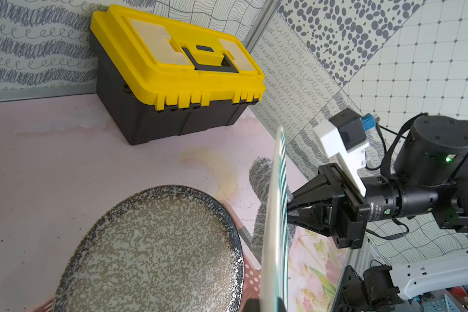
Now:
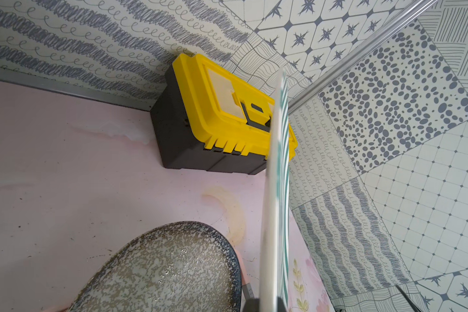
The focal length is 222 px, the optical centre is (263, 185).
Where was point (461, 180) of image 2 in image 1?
[449, 54]
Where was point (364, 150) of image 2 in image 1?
[341, 58]
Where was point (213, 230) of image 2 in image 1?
[188, 189]
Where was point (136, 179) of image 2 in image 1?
[105, 165]
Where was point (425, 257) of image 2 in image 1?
hidden
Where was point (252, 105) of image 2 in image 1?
[197, 46]
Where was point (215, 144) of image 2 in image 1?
[166, 102]
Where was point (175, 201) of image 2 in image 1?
[153, 175]
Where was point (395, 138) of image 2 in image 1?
[370, 32]
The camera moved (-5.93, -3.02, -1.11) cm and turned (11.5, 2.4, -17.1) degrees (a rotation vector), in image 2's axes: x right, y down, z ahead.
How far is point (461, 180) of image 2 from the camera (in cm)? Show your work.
Same point in image 1: (449, 54)
Lens distortion: small, but non-square pixels can throw off triangulation
Depth by eye: about 61.9 cm
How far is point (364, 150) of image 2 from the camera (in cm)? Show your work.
Same point in image 1: (341, 58)
Lens distortion: small, but non-square pixels can throw off triangulation
Depth by eye: about 75.5 cm
